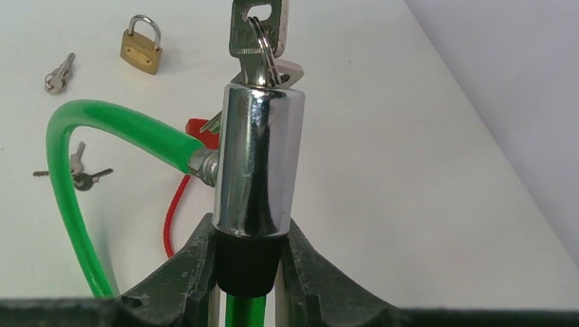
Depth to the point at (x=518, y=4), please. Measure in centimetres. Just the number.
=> 53.9
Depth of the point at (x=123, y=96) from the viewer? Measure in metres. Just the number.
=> 0.360
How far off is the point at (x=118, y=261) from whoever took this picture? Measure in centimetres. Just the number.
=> 29.4
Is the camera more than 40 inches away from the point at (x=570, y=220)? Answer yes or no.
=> no
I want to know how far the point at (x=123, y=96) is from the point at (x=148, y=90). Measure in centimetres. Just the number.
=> 2.5
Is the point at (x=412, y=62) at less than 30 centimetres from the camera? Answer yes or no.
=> no
